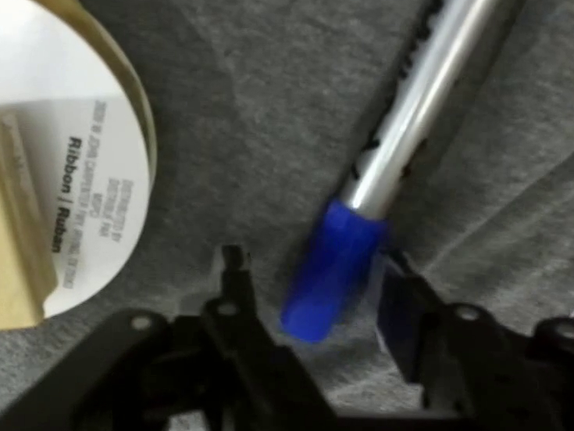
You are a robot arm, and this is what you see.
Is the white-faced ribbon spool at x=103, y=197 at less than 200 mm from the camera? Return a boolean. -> True
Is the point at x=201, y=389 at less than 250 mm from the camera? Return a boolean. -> True
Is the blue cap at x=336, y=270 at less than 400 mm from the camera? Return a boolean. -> True
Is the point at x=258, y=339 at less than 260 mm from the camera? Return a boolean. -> True
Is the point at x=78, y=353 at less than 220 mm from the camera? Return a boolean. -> True
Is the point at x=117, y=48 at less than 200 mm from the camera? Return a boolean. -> True
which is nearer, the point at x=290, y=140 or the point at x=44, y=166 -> The point at x=44, y=166.
